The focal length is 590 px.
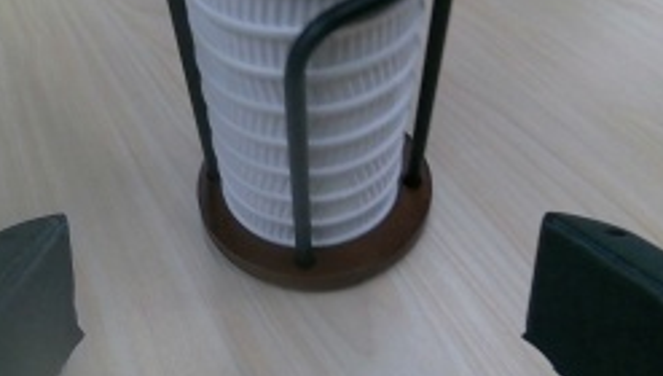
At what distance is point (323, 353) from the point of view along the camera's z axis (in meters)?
0.23

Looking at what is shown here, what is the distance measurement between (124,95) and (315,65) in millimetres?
194

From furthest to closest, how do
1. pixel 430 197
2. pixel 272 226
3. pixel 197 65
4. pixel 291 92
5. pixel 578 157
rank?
1. pixel 578 157
2. pixel 430 197
3. pixel 272 226
4. pixel 197 65
5. pixel 291 92

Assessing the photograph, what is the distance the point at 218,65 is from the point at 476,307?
0.467 feet

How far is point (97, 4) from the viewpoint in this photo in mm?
386

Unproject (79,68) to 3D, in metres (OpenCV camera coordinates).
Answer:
(-0.156, -0.074, 0.344)

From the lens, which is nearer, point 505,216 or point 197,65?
point 197,65

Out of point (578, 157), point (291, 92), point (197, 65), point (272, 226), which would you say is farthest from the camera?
point (578, 157)

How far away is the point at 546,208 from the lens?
0.28m

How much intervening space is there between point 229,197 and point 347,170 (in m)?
0.06

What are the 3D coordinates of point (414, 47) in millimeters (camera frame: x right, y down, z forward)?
(26, -46, 199)

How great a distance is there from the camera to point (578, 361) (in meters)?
0.09

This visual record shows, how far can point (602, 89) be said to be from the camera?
12.87 inches

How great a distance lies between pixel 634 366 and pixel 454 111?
0.25 m

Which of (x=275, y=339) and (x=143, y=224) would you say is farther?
(x=143, y=224)

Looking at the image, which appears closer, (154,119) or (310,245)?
(310,245)

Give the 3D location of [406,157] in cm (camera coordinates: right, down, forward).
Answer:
(3.2, -1.4, 26.7)

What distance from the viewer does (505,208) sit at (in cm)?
27.8

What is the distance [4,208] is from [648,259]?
0.28 metres

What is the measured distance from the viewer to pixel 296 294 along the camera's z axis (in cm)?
24.9

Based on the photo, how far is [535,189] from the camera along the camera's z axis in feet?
0.94

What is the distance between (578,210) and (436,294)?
0.08 metres

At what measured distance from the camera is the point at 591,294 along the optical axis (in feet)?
0.28
